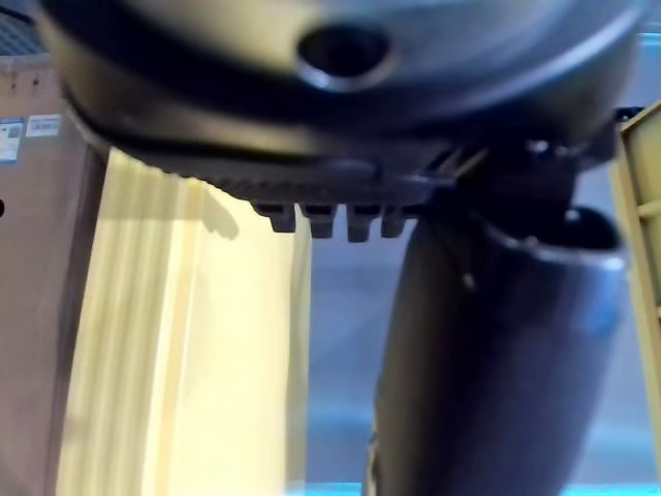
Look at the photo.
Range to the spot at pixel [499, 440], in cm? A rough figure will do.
6 centimetres
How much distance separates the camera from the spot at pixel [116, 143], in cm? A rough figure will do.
5 centimetres
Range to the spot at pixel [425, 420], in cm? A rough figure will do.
6 centimetres
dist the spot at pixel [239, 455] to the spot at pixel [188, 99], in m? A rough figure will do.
0.27 metres
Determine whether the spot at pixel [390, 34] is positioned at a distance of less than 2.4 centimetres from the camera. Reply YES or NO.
NO
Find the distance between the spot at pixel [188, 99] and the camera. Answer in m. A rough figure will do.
0.05 metres
